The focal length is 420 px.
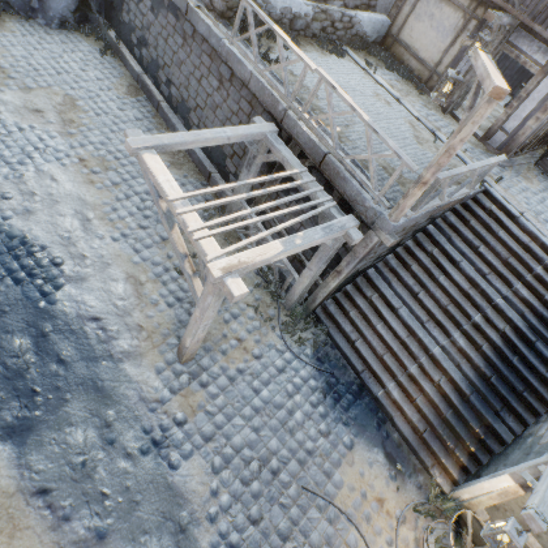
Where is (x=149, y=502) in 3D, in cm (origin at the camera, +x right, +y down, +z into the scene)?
(-190, 348, 702)

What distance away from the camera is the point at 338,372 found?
9.52m

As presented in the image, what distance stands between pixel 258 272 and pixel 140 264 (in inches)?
108

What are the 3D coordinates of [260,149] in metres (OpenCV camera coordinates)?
(-0.28, -2.74, 8.84)

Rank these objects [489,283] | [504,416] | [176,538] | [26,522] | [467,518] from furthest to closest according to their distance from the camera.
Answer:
1. [489,283]
2. [504,416]
3. [467,518]
4. [176,538]
5. [26,522]

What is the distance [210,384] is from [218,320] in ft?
4.56

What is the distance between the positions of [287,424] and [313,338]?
1944 mm

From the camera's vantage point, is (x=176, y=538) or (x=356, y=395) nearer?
(x=176, y=538)

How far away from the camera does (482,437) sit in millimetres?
8777

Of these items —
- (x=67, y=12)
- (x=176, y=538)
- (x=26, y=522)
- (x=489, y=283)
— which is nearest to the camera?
(x=26, y=522)

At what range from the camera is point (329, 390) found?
919 centimetres

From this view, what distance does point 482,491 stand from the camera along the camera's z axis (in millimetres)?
7955

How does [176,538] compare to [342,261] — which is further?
[342,261]

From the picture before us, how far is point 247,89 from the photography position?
989 centimetres

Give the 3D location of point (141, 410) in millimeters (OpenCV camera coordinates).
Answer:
(-2275, 2310, 7707)

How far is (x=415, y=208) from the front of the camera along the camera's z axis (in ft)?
25.7

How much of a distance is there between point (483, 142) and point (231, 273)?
9.47m

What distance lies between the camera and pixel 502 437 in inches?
342

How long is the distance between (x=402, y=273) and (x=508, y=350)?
2.74 m

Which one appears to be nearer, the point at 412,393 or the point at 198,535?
the point at 198,535

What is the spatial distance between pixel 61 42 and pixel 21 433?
11.8 meters

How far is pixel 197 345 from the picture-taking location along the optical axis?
796 centimetres

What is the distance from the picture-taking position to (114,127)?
37.5 feet
